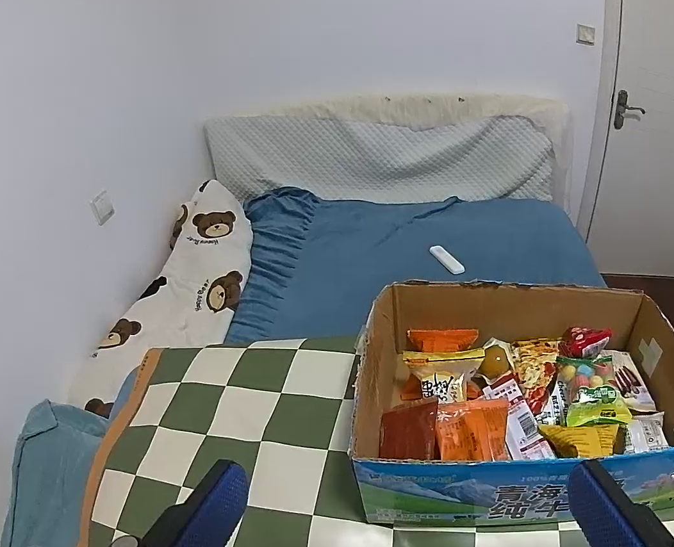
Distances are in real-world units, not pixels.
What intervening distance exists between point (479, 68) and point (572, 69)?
1.309 ft

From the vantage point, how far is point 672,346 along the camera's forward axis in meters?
0.31

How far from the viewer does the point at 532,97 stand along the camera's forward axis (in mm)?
1363

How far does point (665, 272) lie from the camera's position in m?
1.70

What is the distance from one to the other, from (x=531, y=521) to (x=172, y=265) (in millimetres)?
1272

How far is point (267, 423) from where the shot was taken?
42.3 cm

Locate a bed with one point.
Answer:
(421, 246)

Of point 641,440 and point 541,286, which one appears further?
point 541,286

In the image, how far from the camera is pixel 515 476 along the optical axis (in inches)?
8.90

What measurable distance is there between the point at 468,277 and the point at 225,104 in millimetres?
1261

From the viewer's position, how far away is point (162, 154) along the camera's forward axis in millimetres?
1354

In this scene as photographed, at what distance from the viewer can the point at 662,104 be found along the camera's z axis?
3.995 ft

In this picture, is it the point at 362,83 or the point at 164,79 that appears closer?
the point at 164,79

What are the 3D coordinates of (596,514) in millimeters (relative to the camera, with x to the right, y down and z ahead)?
(63, 58, 68)

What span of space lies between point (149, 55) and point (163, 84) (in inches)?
5.67

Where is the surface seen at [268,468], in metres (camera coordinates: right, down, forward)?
(-0.079, 0.201, 0.375)

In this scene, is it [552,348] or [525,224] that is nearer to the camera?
[552,348]

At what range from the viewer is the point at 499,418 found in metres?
0.33
